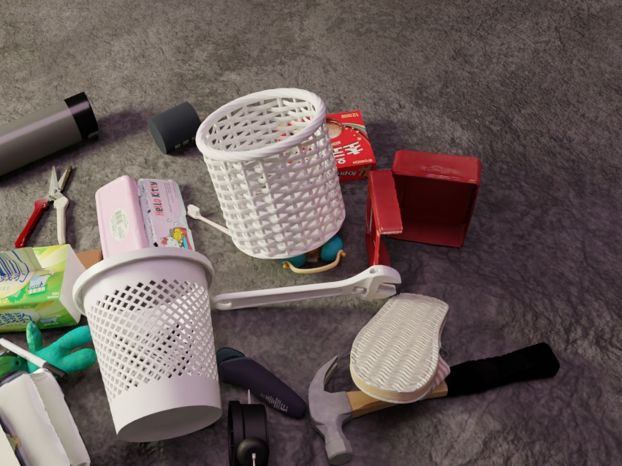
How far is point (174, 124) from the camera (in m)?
1.198
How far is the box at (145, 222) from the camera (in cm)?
109.0
